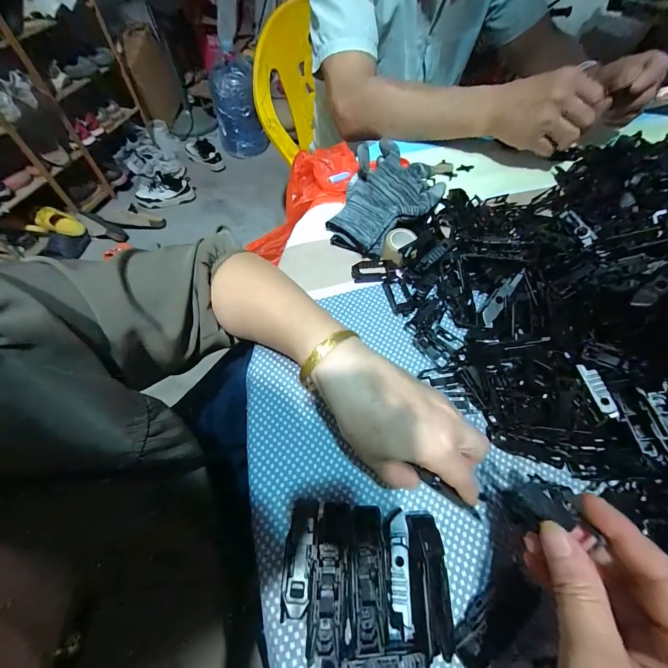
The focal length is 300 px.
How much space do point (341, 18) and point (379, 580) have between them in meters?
0.738

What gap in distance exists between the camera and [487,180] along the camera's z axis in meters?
0.440

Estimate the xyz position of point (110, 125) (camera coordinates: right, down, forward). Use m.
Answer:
(-1.256, -1.173, 1.693)

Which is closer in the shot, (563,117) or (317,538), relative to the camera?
(317,538)

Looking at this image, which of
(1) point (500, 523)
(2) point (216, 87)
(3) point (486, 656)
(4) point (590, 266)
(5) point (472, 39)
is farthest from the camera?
(2) point (216, 87)

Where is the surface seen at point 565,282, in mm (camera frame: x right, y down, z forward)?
(213, -47, 277)

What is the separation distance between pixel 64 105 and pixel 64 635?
244.2cm

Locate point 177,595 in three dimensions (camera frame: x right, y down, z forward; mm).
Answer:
(-115, 192, 221)

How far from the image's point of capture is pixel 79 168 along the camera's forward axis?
159.8 centimetres

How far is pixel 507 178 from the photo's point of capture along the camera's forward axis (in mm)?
436

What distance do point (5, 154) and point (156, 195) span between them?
0.566m

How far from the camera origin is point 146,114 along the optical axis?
2.079 meters

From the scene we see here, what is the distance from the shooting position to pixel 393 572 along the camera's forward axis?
19.2 cm

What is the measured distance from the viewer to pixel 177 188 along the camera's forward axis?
165.2 centimetres

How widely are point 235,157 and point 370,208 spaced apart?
2.004 meters

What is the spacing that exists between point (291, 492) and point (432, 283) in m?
0.244

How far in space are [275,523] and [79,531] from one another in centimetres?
12.1

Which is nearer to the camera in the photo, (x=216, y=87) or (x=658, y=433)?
(x=658, y=433)

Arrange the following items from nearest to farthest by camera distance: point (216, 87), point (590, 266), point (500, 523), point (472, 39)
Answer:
point (500, 523) → point (590, 266) → point (472, 39) → point (216, 87)

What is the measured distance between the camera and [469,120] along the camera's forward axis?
433 millimetres

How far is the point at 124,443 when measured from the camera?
0.667ft

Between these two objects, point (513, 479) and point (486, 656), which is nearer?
point (486, 656)

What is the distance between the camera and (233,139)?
1.892 metres
